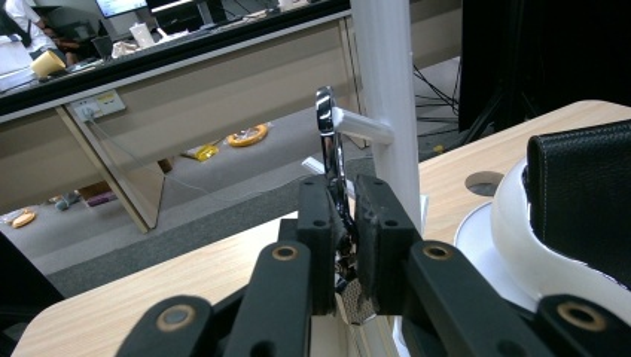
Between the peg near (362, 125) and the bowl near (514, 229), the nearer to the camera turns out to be the peg.
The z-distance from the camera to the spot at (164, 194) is 1.670 m.
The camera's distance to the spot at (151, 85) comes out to 1.096 m.
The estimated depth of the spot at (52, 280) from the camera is 1.302 m.
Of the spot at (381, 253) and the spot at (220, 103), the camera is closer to the spot at (381, 253).
